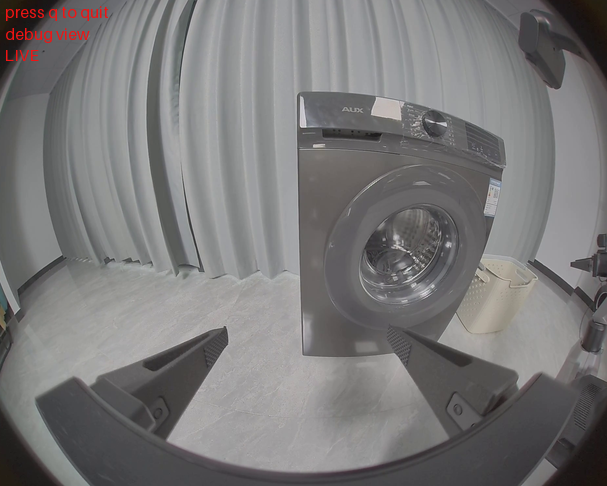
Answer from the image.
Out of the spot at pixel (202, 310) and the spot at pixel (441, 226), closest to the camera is the spot at pixel (441, 226).
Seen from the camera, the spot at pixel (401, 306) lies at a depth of 0.480 m.
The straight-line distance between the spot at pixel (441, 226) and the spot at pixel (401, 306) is 0.275 m.
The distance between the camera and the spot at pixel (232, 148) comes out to 0.815 m.
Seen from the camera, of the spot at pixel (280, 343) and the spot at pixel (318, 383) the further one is the spot at pixel (280, 343).
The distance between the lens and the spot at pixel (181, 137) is 0.722 m.
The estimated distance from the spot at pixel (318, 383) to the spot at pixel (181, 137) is 1.353 m.
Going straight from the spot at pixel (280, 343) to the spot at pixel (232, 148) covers 1.019 m.
